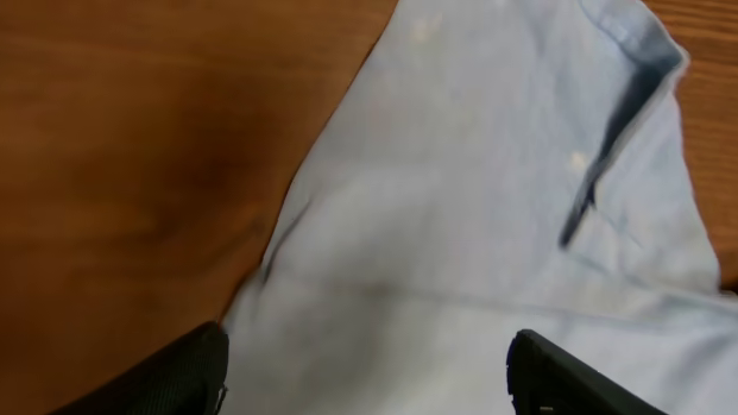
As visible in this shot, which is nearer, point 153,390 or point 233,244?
point 153,390

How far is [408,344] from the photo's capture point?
0.538 feet

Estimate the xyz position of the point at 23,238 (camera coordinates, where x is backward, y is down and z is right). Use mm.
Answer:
(-140, 11, -126)

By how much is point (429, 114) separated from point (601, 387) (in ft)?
0.375

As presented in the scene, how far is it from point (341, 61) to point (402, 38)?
0.026m

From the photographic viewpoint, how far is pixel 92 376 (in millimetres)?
148

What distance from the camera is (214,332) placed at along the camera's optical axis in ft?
0.291

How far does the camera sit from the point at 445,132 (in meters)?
0.157

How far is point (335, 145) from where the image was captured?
0.151 metres

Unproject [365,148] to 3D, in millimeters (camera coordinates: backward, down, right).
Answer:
(-153, -23, -1)

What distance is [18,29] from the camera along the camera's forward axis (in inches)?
5.22

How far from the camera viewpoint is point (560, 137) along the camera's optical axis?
0.164 meters

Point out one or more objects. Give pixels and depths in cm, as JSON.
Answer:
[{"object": "cloth", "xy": [489, 206], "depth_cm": 16.3}]

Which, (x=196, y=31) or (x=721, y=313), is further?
(x=721, y=313)

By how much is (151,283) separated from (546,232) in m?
0.163

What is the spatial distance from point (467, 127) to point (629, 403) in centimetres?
11.7

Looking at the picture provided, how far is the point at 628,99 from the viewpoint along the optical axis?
0.545 feet

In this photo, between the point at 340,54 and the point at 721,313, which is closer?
the point at 340,54
